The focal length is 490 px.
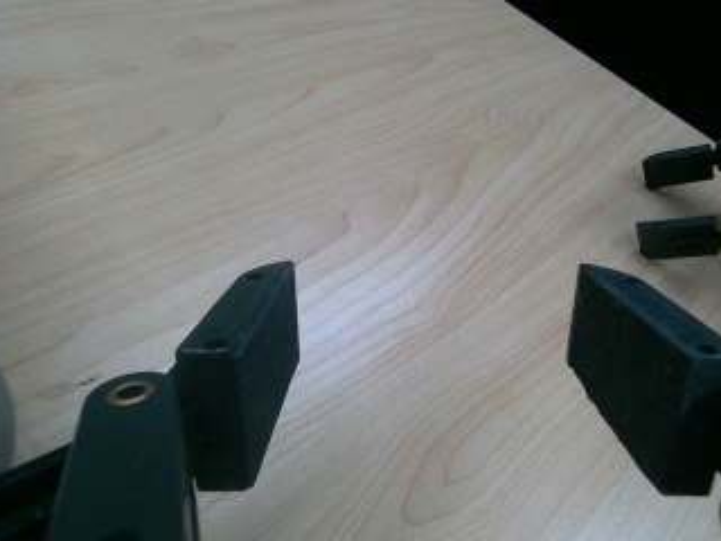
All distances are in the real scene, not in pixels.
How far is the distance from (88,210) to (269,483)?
0.145 meters

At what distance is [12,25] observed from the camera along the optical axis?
0.294m

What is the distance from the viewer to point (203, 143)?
0.265 metres

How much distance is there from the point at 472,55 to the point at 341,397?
1.031ft

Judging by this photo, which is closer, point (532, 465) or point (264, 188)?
point (532, 465)

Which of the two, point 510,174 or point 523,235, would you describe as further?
point 510,174

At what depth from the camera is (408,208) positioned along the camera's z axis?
266 mm

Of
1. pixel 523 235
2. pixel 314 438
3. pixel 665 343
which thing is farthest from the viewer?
pixel 523 235

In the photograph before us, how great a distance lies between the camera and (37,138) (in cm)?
24.4

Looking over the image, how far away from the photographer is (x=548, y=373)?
219mm

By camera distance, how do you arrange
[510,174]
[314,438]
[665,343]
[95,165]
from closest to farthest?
[665,343]
[314,438]
[95,165]
[510,174]

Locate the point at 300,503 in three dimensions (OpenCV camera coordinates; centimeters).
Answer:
(-2.0, 8.0, 16.8)

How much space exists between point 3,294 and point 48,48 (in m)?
0.171

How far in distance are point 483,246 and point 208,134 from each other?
0.161 meters

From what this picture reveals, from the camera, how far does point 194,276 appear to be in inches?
8.47

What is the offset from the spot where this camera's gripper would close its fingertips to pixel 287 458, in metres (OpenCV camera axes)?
(-0.042, 0.060, 0.064)

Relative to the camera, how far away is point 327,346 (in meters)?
0.207

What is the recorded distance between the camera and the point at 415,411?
0.645 ft

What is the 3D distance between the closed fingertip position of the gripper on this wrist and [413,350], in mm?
104

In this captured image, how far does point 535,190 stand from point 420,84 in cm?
11.5

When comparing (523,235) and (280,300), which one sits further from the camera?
(523,235)

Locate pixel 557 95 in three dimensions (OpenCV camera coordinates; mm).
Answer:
(157, -139, 380)

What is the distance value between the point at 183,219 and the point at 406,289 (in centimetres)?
10.9

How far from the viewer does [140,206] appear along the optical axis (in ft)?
0.760

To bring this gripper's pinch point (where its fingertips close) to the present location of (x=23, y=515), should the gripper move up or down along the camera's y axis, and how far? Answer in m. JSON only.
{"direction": "down", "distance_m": 0.022}

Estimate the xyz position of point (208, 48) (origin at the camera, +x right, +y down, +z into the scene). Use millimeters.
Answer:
(-97, -143, 319)

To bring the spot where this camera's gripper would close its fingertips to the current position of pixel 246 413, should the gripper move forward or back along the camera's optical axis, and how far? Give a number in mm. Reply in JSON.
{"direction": "back", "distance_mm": 38}
